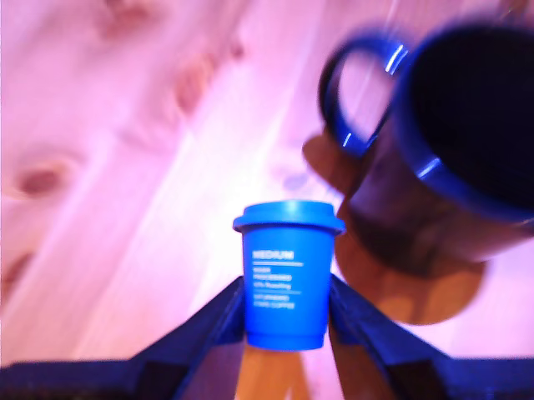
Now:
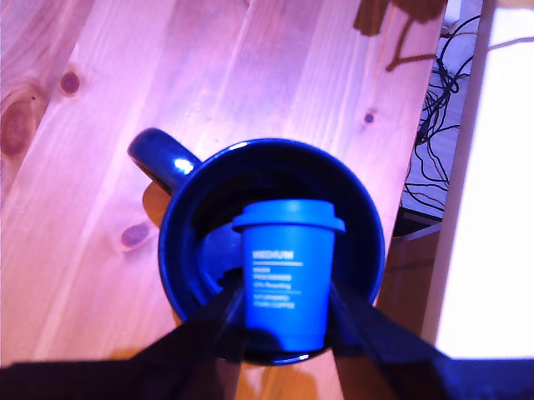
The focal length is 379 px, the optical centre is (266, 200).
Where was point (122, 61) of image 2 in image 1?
[282, 35]
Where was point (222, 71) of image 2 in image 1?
hidden
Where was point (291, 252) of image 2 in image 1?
moved
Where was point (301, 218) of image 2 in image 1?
moved
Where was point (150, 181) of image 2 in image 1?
[309, 133]
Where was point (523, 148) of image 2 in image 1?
out of view
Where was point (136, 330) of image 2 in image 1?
hidden
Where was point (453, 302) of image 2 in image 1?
out of view
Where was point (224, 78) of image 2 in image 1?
hidden
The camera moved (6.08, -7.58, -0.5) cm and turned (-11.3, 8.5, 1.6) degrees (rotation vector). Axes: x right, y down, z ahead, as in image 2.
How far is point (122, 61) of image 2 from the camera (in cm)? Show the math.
In image 1: (282, 35)
Lens distortion: small
Corrected for the turn = (282, 35) rotated by (11.3, -8.5, -1.6) degrees = (218, -65)
Disparity in y = -65 - 61 = -126 px
Pixels from centre = -65 - 200 = -265 px
Depth = (focal length × move down - pixels from centre × move ahead) / disparity = (379 × (-7.58) - (-265) × (-0.5)) / (-126) = (-2872.82 - 132.5) / (-126) = -3005.32 / (-126) = 23.9 cm
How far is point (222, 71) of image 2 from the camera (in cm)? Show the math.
In image 1: hidden, so can't triangulate
Depth ≈ 24.7 cm
